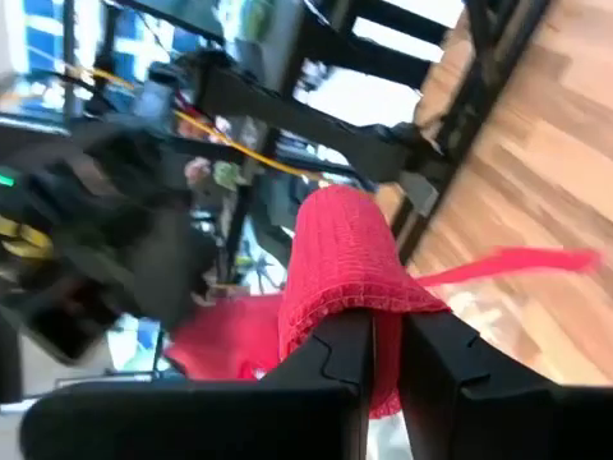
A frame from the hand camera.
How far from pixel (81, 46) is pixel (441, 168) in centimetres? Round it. 325 centimeters
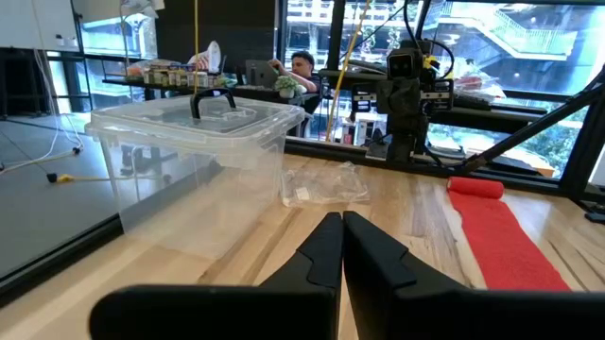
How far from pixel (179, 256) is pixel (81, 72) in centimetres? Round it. 510 centimeters
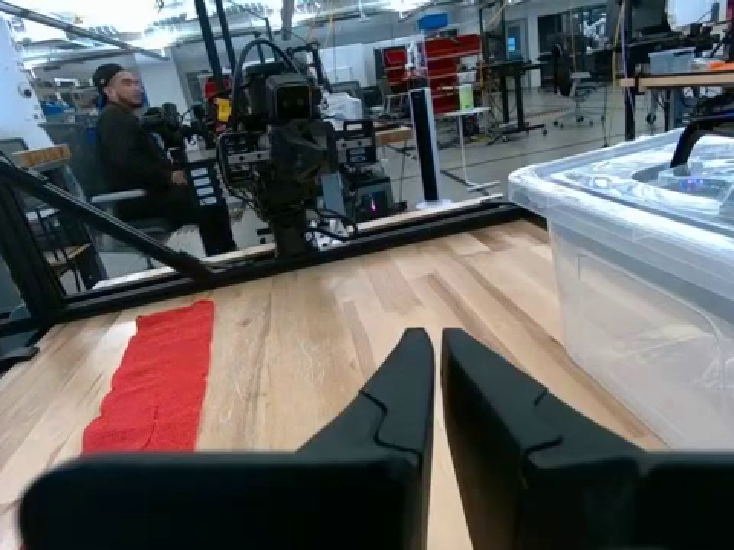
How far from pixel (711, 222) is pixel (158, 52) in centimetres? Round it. 481 centimeters
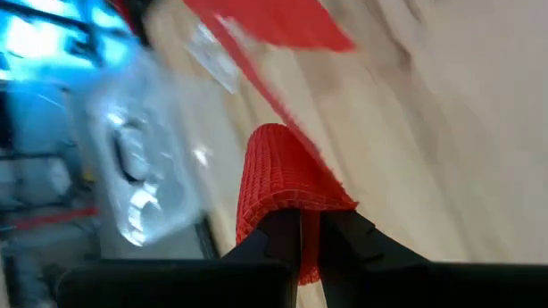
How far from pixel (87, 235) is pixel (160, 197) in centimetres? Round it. 328 centimeters
